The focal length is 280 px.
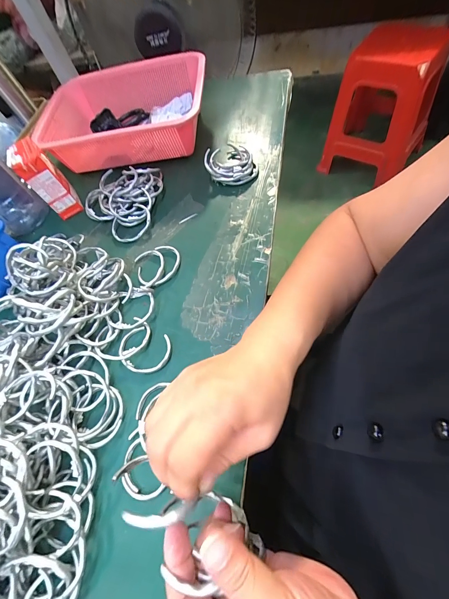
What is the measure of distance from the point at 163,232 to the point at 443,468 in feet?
1.312

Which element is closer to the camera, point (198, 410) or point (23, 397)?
point (198, 410)

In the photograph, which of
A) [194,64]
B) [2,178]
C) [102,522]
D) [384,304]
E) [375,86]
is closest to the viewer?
[384,304]

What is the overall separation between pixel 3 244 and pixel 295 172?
123.6cm

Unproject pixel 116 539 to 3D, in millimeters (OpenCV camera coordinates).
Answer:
(-101, 226, 265)

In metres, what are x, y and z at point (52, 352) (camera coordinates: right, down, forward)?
(-0.192, 0.059, 0.313)

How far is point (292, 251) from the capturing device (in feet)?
3.950

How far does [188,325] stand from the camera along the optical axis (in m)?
0.350

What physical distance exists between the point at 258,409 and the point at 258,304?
0.587ft

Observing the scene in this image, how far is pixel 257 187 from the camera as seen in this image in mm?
441

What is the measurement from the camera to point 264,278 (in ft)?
1.194

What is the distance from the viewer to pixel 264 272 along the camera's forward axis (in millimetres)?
368

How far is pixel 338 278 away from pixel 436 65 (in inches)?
55.12

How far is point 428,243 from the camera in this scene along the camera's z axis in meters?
0.190

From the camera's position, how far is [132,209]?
1.446 ft

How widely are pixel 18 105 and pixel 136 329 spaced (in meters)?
0.544

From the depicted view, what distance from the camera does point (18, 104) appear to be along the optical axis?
54.9 centimetres

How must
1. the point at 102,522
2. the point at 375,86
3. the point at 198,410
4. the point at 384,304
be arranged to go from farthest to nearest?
the point at 375,86, the point at 102,522, the point at 384,304, the point at 198,410

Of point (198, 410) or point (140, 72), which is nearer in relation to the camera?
point (198, 410)

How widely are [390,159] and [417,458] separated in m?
1.386

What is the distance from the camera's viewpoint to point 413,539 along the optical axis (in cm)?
16.1

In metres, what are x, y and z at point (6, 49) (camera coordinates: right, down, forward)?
(-1.039, -1.189, 1.336)

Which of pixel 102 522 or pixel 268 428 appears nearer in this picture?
pixel 268 428
